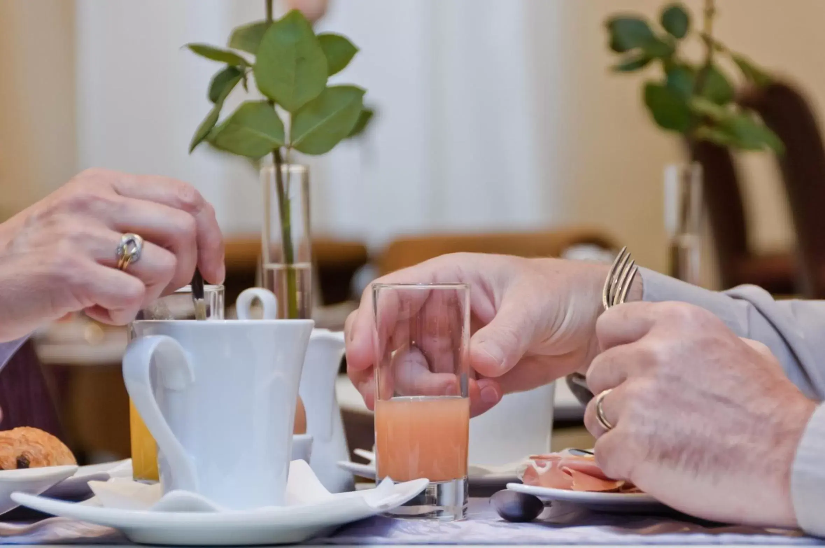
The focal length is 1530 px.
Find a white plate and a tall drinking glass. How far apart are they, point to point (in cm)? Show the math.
White plate: pixel (472, 473), depth ≈ 91.3 cm
Tall drinking glass: pixel (423, 393), depth ≈ 78.8 cm
Gap across the image ≈ 6.5 cm
Depth gap = 91.3 - 78.8 = 12.5 cm
Total distance = √(gap across the image² + depth gap²) = √(6.5² + 12.5²) = 14.1 cm
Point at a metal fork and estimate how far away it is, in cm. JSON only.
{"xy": [608, 300], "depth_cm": 83.8}
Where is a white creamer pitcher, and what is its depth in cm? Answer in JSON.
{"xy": [317, 396], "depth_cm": 88.8}
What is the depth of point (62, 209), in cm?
75.9
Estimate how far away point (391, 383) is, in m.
0.79
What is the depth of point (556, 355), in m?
0.98
